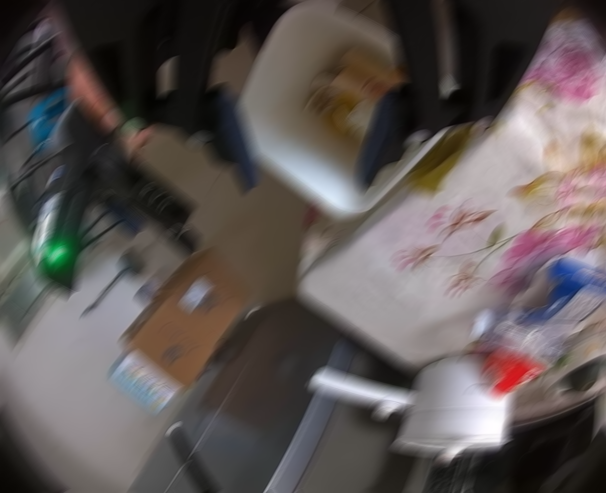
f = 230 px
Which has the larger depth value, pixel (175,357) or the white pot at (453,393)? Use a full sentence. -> Between pixel (175,357) and the white pot at (453,393), the more distant from the lens is pixel (175,357).
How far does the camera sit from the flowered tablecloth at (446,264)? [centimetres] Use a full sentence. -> Along the camera's viewing axis, the flowered tablecloth at (446,264) is 23.5 centimetres out.
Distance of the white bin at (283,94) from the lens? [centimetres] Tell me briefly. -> The white bin at (283,94) sits 33.9 centimetres from the camera.
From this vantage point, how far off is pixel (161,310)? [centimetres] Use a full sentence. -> Seen from the camera, pixel (161,310) lies at a depth of 78.5 centimetres.
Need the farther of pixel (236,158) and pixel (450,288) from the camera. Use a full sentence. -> Between pixel (236,158) and pixel (450,288), the greater distance from the camera belongs to pixel (450,288).
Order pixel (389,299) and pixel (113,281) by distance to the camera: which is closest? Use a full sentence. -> In this photo, of pixel (389,299) and pixel (113,281), the one closer to the camera is pixel (389,299).
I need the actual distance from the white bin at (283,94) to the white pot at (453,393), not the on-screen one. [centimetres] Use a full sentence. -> Between the white bin at (283,94) and the white pot at (453,393), the distance is 58.2 centimetres.
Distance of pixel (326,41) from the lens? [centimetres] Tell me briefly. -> In camera coordinates, pixel (326,41) has a depth of 27.6 centimetres.
